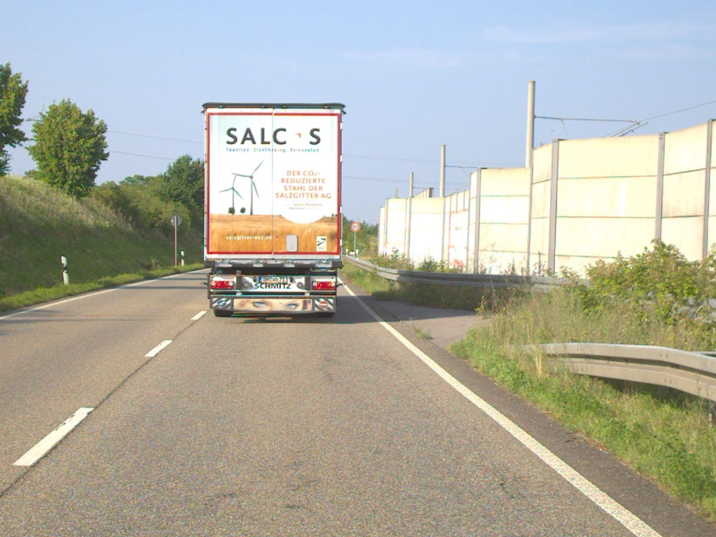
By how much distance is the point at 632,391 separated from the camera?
58.2ft

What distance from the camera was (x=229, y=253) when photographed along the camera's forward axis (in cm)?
3413

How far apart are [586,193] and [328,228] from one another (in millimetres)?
16667

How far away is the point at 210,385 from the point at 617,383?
4353mm

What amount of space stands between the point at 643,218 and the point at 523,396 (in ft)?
94.7

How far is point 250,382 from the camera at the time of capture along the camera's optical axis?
20114 millimetres

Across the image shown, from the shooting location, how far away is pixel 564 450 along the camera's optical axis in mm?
14002

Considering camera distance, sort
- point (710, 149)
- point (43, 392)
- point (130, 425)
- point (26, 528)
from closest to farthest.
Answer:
1. point (26, 528)
2. point (130, 425)
3. point (43, 392)
4. point (710, 149)

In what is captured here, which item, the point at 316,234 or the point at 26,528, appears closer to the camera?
the point at 26,528

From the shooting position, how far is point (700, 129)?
43.4 m

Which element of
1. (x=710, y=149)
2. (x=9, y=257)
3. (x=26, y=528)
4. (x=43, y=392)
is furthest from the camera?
(x=9, y=257)

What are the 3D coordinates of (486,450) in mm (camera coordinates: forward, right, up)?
(14047, 948, -1337)

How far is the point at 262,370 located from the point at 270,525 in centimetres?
1182

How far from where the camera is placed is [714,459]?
1211cm

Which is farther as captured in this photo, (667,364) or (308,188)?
(308,188)

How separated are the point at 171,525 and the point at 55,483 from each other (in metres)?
1.87

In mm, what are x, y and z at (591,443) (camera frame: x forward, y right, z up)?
(14380, 1766, -1313)

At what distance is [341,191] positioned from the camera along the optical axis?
34024mm

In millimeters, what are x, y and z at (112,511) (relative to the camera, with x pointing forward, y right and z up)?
(10629, -1380, -1361)

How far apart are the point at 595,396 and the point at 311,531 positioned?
6.41m

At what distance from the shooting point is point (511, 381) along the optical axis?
20.2 metres

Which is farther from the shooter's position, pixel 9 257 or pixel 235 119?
pixel 9 257

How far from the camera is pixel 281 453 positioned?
13.6 meters
